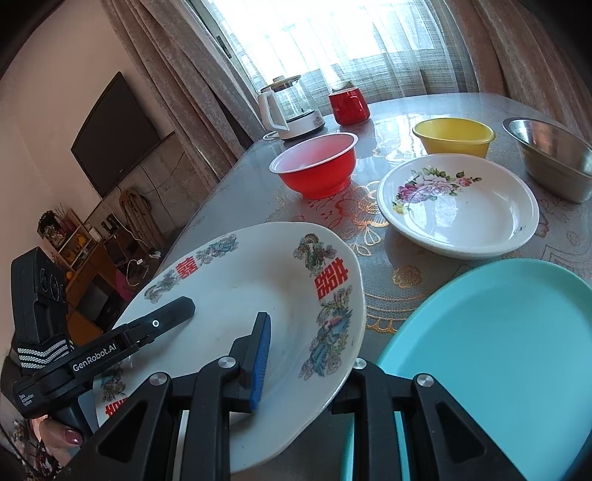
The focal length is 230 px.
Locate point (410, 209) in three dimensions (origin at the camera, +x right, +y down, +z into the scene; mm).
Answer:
(108, -44, 182)

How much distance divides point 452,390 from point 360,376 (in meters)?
0.064

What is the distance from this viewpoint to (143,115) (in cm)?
94.9

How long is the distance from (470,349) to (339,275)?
3.51 inches

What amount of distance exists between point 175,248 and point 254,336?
1.074 ft

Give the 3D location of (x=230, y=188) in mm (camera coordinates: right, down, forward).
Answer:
(-126, -143, 450)

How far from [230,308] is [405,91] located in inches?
42.18

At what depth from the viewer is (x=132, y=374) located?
13.0cm

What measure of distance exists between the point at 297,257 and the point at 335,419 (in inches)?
4.17

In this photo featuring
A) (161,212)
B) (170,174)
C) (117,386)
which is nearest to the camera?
(117,386)

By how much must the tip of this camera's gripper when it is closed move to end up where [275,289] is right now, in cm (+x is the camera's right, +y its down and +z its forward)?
(-1.2, -1.3, 3.1)

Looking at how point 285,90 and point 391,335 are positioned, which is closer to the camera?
point 391,335

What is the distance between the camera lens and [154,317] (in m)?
0.135

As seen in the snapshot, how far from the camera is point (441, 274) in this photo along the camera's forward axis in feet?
0.439

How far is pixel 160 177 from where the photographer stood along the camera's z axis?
1.293 m

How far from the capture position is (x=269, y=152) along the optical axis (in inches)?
21.46

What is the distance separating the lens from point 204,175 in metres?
1.143

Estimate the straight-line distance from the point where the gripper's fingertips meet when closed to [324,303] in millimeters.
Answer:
24

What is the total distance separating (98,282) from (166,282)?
9.256 ft

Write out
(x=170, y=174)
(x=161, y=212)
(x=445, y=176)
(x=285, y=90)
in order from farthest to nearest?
(x=161, y=212), (x=170, y=174), (x=285, y=90), (x=445, y=176)

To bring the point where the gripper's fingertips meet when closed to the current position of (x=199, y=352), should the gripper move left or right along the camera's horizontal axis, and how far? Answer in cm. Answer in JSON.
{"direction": "left", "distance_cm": 7.0}

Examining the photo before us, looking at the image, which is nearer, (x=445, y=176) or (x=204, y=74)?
(x=445, y=176)

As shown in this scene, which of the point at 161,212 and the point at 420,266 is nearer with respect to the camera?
the point at 420,266

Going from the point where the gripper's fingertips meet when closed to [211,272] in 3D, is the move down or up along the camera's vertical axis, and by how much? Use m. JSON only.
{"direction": "up", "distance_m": 0.023}

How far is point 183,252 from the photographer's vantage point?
0.333 m

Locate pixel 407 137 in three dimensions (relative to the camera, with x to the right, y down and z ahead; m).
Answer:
(0.198, -0.206, 0.312)

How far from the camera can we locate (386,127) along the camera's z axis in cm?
37.8
